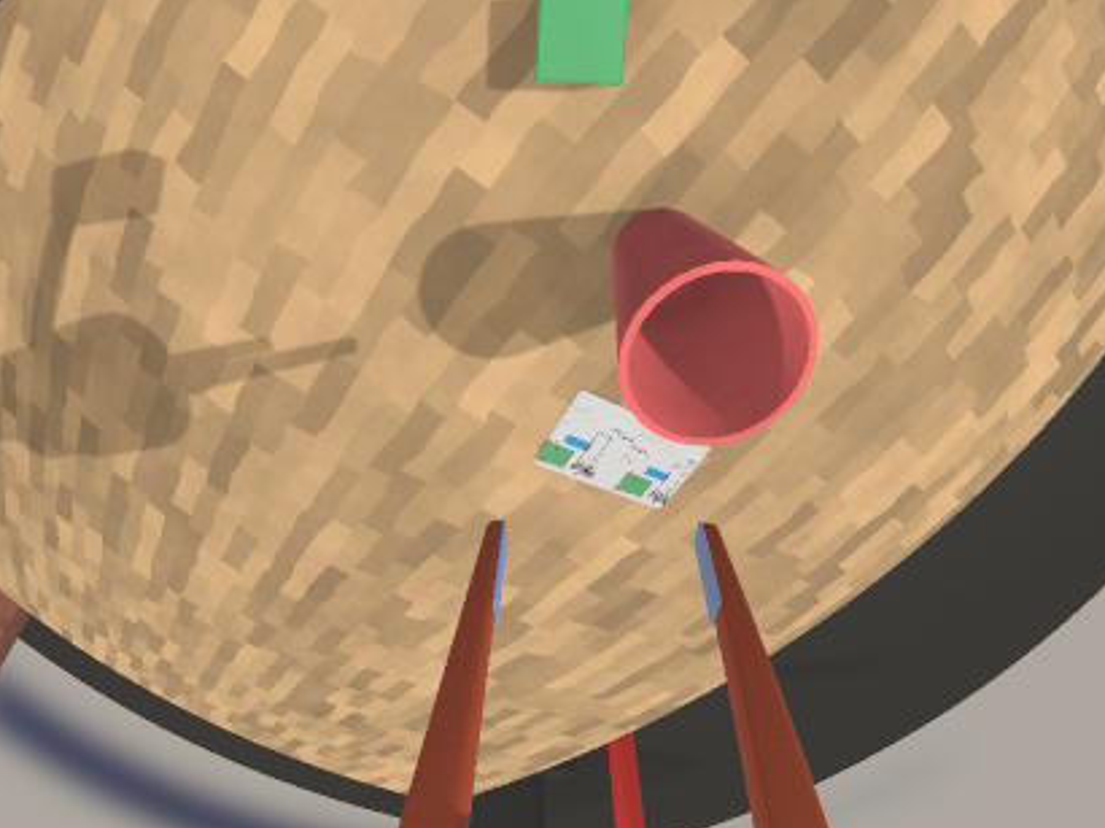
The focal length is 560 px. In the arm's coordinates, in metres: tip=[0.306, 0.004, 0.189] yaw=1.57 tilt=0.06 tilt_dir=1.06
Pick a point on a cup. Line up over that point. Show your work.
Cup: at (704, 330)
Spot straight below the gripper: (568, 280)
Gap right in the image ≈ 0.055 m
Gap up in the image ≈ -0.007 m
Image right, in the arm's axes = (cos(yaw), sin(yaw)) = (cos(1.57), sin(1.57)) = (0.001, 1.000)
Image up, in the arm's axes = (-sin(yaw), cos(yaw)) = (-1.000, 0.001)
Move = gap right × image right + gap up × image up = 0.055 × (0.001, 1.000) + (-0.007) × (-1.000, 0.001) = (0.007, 0.055) m
New position = tip + move = (0.306, 0.004) + (0.007, 0.055) = (0.313, 0.059) m
Length of the move = √(0.007² + 0.055²) = 0.055 m
Lined up to begin with (within 0.02 m)? 0.055 ≥ 0.02, so no
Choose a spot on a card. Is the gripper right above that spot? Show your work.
Card: at (618, 451)
Spot straight below the gripper: (568, 280)
Gap right in the image ≈ 0.030 m
Gap up in the image ≈ -0.099 m
Image right, in the arm's axes = (cos(yaw), sin(yaw)) = (cos(1.57), sin(1.57)) = (0.001, 1.000)
Image up, in the arm's axes = (-sin(yaw), cos(yaw)) = (-1.000, 0.001)
Move = gap right × image right + gap up × image up = 0.030 × (0.001, 1.000) + (-0.099) × (-1.000, 0.001) = (0.099, 0.030) m
New position = tip + move = (0.306, 0.004) + (0.099, 0.030) = (0.405, 0.034) m
Length of the move = √(0.099² + 0.030²) = 0.103 m
Lined up (within 0.02 m)? 0.103 ≥ 0.02, so no
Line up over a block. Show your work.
Block: at (580, 36)
Spot straight below the gripper: (568, 280)
Gap right in the image ≈ 0.001 m
Gap up in the image ≈ 0.108 m
Image right, in the arm's axes = (cos(yaw), sin(yaw)) = (cos(1.57), sin(1.57)) = (0.001, 1.000)
Image up, in the arm's axes = (-sin(yaw), cos(yaw)) = (-1.000, 0.001)
Move = gap right × image right + gap up × image up = 0.001 × (0.001, 1.000) + 0.108 × (-1.000, 0.001) = (-0.108, 0.001) m
New position = tip + move = (0.306, 0.004) + (-0.108, 0.001) = (0.198, 0.005) m
Length of the move = √((-0.108)² + 0.001²) = 0.108 m
Lined up to begin with (within 0.02 m)? 0.108 ≥ 0.02, so no
